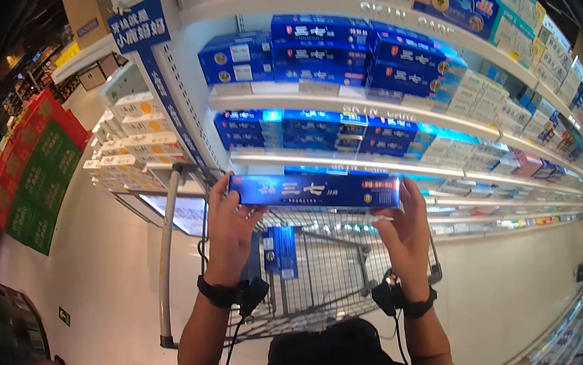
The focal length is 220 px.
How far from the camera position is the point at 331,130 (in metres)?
0.586

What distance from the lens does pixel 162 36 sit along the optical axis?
10.82 inches

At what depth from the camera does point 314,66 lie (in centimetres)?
47.4

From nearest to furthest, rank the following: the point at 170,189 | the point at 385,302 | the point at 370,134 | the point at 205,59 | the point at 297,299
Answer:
the point at 385,302 < the point at 205,59 < the point at 170,189 < the point at 370,134 < the point at 297,299

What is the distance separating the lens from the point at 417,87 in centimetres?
42.5

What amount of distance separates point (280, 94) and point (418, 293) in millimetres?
495

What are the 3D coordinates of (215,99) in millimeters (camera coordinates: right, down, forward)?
(-194, -215, 514)

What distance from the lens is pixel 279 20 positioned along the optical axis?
39.9 centimetres

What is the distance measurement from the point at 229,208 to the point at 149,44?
1.145 ft

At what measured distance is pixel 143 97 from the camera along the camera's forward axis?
483 mm

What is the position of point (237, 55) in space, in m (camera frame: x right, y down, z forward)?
(-0.132, -0.309, 0.460)

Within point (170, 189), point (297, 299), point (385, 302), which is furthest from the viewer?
point (297, 299)

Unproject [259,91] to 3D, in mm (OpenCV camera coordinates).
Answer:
(-80, -225, 512)

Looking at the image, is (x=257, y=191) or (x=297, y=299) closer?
(x=257, y=191)

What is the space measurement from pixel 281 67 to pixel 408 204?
0.419 metres

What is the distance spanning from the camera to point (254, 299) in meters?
0.307

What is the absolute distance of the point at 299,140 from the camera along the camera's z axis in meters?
0.650

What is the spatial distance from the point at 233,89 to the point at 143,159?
40.2 cm

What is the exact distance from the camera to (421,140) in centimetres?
58.4

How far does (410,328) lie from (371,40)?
1.906 feet

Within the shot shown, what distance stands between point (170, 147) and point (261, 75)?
1.053 ft

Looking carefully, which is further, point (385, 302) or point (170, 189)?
point (170, 189)
